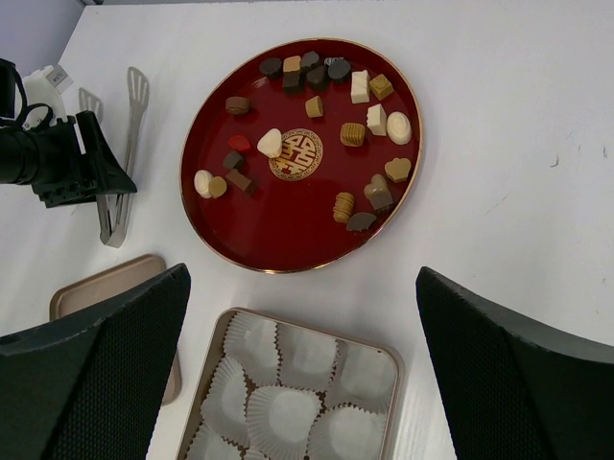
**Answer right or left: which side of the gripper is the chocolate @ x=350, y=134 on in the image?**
right

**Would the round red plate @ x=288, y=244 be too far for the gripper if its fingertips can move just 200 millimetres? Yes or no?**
yes

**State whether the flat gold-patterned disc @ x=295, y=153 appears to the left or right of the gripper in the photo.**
left

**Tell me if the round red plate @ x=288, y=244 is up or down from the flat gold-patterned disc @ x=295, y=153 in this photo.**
down

